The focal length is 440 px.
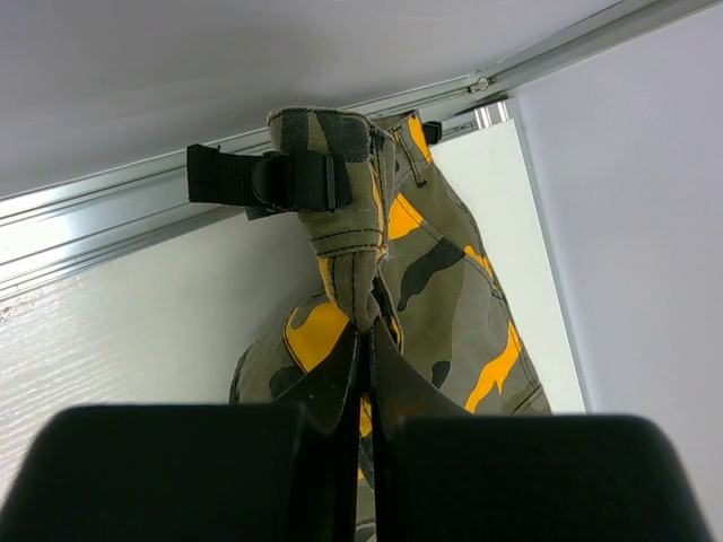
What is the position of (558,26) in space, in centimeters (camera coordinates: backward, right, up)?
(-38.6, 16.8, 21.8)

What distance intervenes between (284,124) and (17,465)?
270 millimetres

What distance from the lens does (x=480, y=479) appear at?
0.031 meters

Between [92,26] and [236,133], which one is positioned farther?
[236,133]

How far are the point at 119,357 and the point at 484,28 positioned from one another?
0.327 metres

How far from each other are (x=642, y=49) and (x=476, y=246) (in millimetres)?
228

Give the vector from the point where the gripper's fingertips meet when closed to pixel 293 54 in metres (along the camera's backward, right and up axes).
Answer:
(-0.069, -0.035, 0.127)

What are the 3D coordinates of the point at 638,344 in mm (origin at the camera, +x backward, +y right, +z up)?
(-506, 313, -83)

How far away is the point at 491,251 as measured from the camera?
0.466 metres

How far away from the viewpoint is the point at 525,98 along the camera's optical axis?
497mm

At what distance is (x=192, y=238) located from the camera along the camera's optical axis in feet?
1.001

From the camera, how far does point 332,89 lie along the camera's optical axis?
0.329 meters

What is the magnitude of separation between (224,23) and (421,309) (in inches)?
10.87

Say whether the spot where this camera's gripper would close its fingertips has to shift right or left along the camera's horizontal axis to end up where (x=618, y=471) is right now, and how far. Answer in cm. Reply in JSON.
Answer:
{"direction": "right", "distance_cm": 1.9}

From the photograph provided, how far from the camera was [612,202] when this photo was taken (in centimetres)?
46.5

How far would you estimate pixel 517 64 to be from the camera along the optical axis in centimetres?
46.9

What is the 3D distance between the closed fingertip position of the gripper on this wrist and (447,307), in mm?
256

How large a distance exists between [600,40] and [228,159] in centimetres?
42.7

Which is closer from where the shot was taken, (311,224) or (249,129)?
(311,224)

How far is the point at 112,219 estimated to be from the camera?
0.960ft

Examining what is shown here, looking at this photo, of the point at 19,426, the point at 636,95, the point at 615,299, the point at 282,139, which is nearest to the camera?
the point at 282,139

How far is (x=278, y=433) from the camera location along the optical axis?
33 mm

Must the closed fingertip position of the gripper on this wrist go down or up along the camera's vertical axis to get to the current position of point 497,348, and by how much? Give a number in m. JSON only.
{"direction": "down", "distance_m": 0.056}

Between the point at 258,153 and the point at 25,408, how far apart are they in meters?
0.235

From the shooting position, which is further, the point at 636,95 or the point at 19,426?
the point at 636,95

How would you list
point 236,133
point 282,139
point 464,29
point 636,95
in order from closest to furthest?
point 282,139 < point 464,29 < point 236,133 < point 636,95

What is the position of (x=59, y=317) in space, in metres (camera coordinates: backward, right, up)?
(-0.263, -0.185, -0.027)
